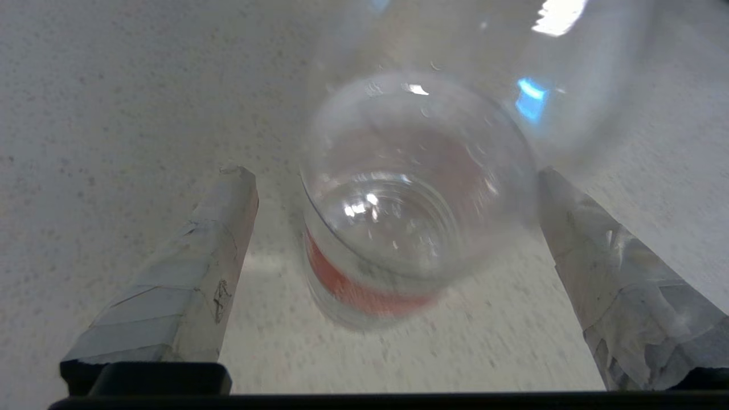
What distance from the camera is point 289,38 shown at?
0.288m

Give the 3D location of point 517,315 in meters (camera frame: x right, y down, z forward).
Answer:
(0.081, 0.058, 0.196)

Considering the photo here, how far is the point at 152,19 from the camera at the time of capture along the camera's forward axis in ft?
0.921

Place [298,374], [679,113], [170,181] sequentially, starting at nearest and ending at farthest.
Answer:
1. [298,374]
2. [170,181]
3. [679,113]

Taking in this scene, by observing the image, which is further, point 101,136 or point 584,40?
point 584,40

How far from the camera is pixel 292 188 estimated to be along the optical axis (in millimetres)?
224

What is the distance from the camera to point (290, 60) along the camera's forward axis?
0.908 ft

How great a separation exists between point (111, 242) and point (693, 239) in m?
0.350

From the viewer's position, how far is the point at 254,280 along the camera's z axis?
19.5cm

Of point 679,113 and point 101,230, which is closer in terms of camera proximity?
point 101,230

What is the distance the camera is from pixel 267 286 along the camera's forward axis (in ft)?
0.634

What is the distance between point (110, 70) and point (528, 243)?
0.301 meters

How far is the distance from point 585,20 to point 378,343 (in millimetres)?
335

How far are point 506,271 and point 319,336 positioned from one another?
0.109m

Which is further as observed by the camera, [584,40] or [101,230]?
[584,40]

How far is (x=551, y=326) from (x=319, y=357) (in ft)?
0.404

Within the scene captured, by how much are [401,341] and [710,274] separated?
19.8cm

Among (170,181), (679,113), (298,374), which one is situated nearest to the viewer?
(298,374)

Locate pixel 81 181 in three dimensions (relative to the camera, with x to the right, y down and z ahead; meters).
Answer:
(-0.168, -0.015, 0.213)

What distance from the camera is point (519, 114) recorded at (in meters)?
0.265

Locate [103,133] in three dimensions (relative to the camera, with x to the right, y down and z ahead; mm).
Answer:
(-167, -47, 230)

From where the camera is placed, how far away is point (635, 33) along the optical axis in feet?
1.070

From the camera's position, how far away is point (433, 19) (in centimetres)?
30.7
